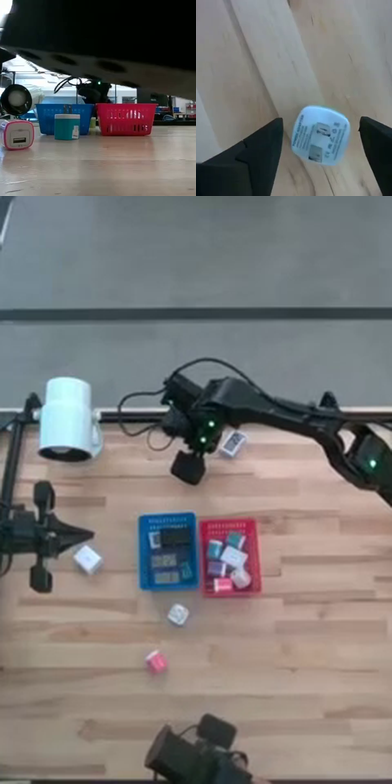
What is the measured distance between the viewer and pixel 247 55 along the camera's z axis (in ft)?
0.438

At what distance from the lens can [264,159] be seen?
76 millimetres

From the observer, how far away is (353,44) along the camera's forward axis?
121 mm

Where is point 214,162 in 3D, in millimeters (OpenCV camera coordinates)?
(-26, 21, 61)

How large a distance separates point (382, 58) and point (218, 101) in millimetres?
125

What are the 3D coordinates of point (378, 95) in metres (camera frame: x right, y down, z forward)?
(0.060, -0.002, 0.121)

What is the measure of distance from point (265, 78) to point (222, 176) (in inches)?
3.65

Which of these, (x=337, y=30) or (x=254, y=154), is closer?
(x=254, y=154)

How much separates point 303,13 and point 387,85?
0.256 ft

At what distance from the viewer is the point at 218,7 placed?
134 millimetres

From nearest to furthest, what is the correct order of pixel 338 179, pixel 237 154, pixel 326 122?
pixel 237 154 < pixel 326 122 < pixel 338 179

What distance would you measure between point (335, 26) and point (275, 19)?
43mm

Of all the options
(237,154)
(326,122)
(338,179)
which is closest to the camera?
(237,154)

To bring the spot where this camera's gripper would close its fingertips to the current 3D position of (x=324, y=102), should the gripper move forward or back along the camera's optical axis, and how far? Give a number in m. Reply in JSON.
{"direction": "forward", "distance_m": 0.019}

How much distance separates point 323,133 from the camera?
0.108 m

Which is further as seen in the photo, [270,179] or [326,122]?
[326,122]

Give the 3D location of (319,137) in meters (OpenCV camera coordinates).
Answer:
(0.016, 0.024, 0.108)

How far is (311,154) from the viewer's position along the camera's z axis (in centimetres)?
11.0

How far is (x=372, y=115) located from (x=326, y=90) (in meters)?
0.038

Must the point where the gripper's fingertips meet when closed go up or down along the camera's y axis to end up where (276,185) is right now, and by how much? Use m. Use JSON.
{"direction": "down", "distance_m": 0.050}

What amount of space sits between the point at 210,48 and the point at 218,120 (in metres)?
0.055

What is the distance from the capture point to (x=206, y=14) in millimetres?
136

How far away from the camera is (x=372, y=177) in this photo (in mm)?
127

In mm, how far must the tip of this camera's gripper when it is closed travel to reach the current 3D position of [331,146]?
13

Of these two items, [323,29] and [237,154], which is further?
[323,29]

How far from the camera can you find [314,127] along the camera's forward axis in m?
0.108

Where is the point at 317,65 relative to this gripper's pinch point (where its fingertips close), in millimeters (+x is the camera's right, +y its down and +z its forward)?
(-2, -41, 18)
